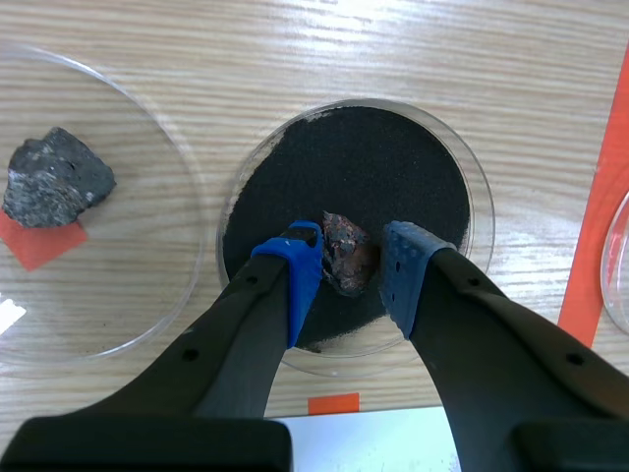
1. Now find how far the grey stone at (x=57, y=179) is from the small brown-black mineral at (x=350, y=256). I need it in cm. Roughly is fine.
10 centimeters
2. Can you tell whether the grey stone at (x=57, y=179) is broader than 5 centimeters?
no
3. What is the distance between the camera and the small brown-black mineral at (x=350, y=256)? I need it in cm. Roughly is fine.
15 centimeters
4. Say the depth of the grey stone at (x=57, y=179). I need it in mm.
94 millimeters
